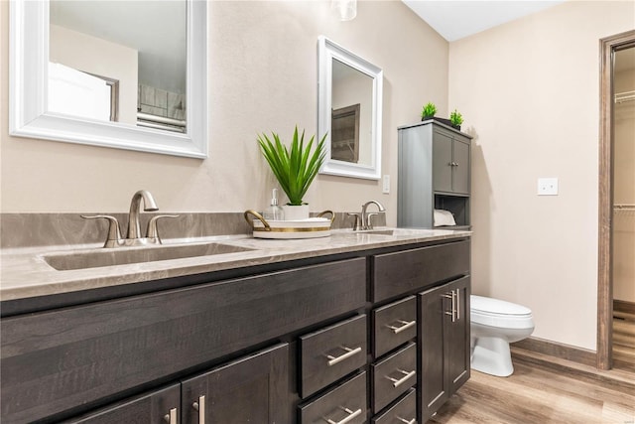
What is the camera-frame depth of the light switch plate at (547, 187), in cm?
241.3
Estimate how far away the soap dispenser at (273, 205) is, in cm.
144.3
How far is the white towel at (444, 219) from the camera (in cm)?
235.7
